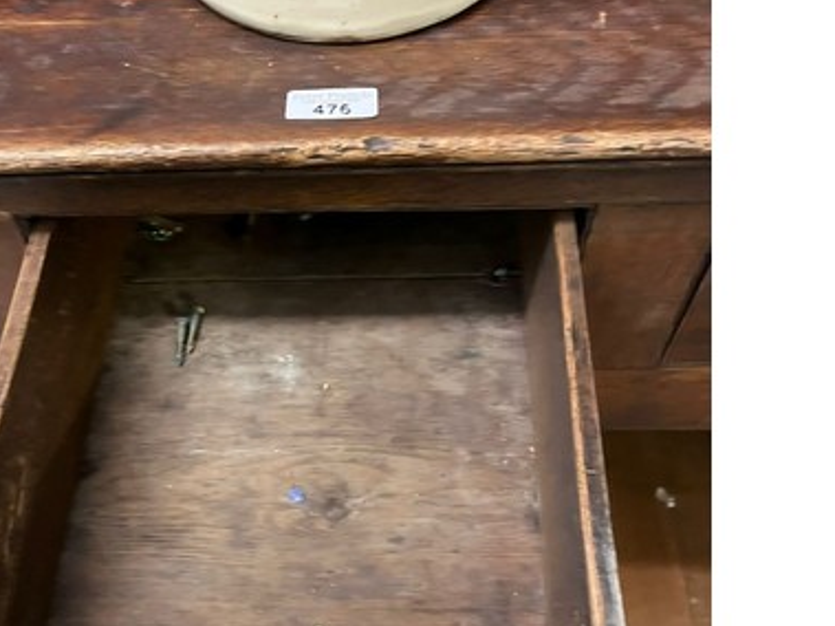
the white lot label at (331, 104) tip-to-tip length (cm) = 4.7
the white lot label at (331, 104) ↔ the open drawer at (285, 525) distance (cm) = 23.6
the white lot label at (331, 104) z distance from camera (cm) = 79.6
